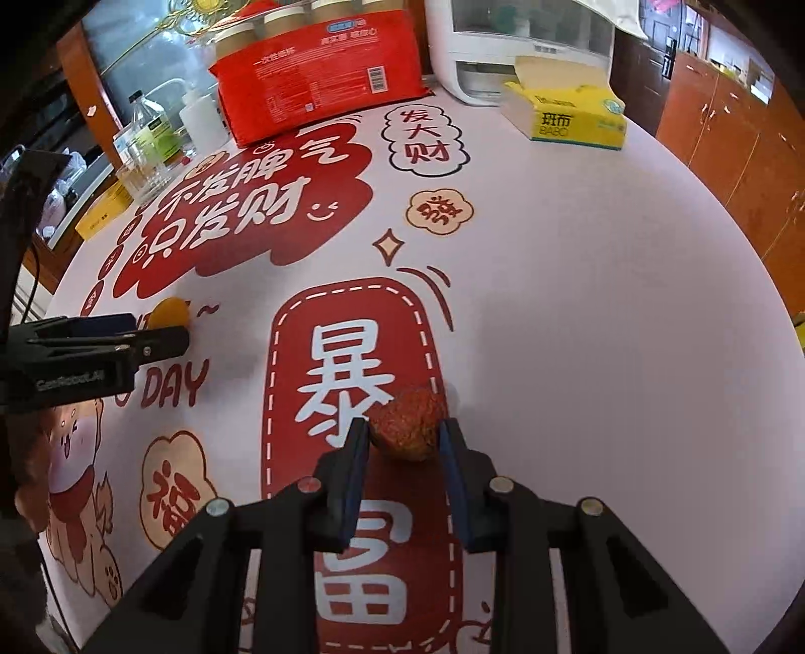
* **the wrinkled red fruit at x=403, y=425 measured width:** 0.032 metres
